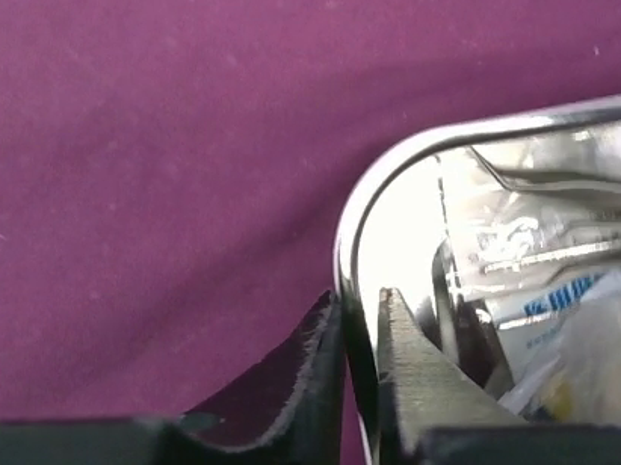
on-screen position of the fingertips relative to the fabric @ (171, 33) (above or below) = below
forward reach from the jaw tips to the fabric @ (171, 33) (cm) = 6
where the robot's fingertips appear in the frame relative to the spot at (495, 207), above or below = below
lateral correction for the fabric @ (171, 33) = left
